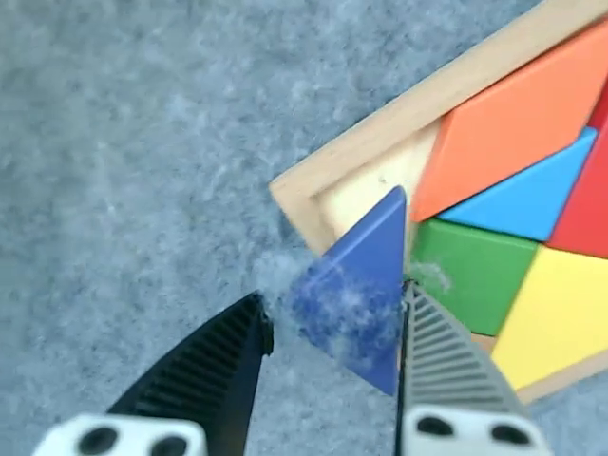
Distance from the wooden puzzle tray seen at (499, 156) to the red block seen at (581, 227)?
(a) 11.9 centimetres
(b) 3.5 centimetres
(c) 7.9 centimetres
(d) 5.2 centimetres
(b)
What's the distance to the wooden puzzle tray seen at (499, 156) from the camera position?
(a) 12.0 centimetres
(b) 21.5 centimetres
(a)
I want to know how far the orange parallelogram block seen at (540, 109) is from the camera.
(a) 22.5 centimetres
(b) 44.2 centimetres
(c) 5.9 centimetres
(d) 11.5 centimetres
(d)
